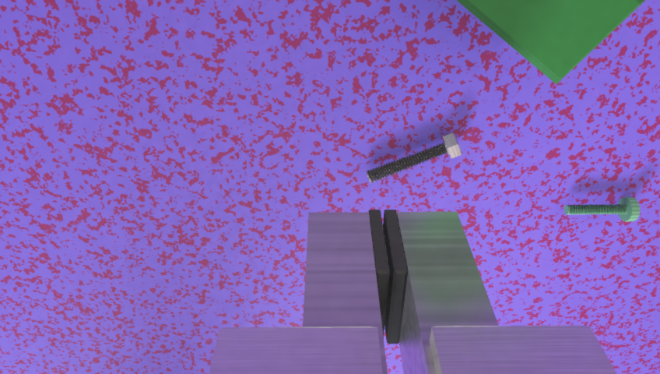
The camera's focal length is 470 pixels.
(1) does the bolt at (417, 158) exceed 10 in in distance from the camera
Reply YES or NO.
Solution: NO.
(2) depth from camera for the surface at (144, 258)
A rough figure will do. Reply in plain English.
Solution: From where the picture was taken, the surface at (144, 258) is about 6 in away.
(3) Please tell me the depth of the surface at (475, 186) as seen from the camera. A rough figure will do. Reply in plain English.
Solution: The scene depth at the surface at (475, 186) is 5 in.
